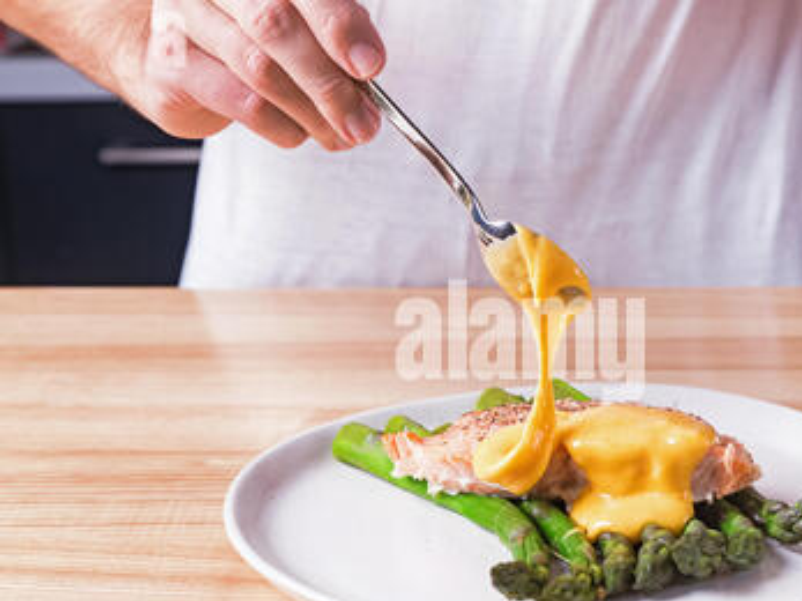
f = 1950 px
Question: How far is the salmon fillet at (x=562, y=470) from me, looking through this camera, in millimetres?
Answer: 740

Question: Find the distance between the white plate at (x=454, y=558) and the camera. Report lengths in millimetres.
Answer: 718

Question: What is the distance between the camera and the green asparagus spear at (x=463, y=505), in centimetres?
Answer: 75.4

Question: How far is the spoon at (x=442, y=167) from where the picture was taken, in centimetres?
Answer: 78.4

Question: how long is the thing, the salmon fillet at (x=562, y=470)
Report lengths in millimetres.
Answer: 144

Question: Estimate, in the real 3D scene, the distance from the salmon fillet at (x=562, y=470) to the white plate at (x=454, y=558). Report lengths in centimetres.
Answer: 5.6

